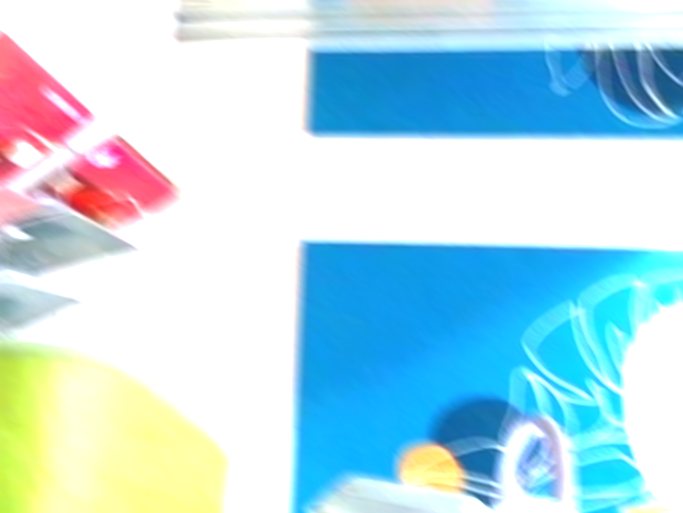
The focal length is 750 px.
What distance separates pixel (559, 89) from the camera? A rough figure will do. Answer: 78 cm
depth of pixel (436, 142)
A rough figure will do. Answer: 77 cm
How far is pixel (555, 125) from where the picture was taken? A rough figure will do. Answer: 77 cm
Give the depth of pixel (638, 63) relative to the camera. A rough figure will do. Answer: 78 cm
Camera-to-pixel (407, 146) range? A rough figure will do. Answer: 77 cm
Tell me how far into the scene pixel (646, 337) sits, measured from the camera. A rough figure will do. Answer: 73 cm
